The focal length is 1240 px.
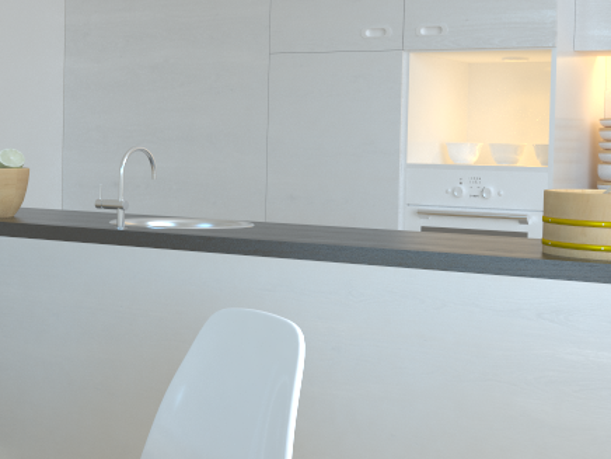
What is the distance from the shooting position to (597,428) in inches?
99.5

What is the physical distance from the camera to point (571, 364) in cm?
255

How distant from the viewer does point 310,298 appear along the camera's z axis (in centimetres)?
286

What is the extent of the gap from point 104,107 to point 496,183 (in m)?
1.87

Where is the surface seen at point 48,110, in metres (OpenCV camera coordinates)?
(-1.15, -0.53, 5.50)

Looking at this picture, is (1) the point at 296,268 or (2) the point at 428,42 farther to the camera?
(2) the point at 428,42

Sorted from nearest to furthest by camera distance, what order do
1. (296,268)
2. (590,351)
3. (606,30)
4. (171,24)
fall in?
(590,351)
(296,268)
(606,30)
(171,24)

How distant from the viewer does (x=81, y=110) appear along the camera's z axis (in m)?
5.53

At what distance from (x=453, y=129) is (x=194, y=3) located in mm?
1208

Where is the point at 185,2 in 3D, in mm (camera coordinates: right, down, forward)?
(-507, -961, 5212)

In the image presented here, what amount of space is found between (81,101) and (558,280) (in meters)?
3.41

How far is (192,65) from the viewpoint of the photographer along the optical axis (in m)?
5.21

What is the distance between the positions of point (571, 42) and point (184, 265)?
6.91 feet

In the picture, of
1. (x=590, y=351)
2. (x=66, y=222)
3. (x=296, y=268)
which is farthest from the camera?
(x=66, y=222)

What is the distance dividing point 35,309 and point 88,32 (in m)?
2.46

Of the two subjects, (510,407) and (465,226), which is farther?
(465,226)

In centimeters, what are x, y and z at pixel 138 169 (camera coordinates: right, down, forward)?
(-73, -26, 538)

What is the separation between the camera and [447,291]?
8.81 feet

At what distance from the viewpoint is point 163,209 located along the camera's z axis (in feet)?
17.5

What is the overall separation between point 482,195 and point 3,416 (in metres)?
2.01

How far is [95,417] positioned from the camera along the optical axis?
10.5ft

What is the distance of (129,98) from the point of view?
5389mm
